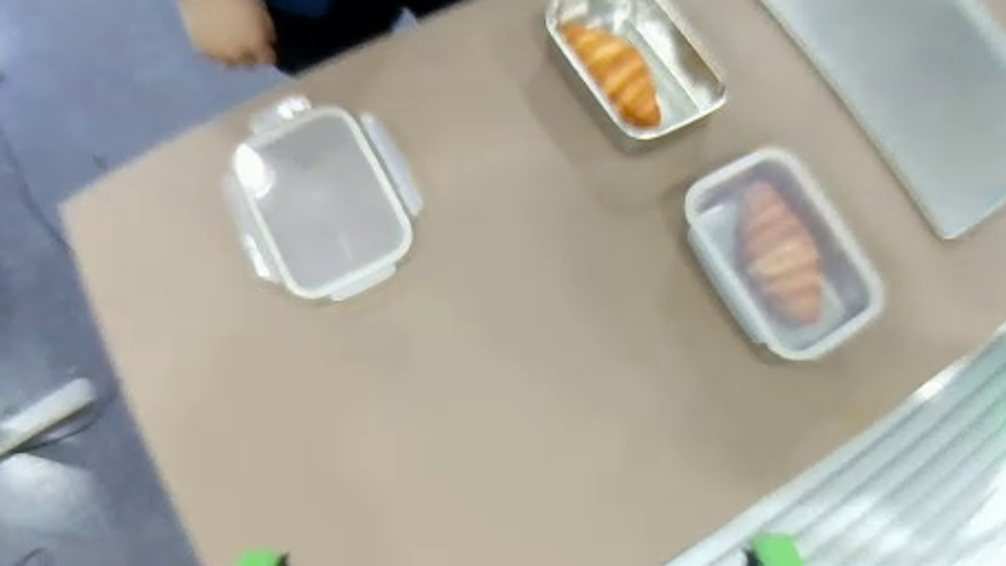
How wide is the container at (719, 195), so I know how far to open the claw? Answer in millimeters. 197 mm
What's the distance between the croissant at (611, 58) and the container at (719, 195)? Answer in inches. 6.8 in
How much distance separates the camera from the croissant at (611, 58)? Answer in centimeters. 76.1 cm
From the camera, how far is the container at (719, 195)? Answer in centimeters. 74.7 cm
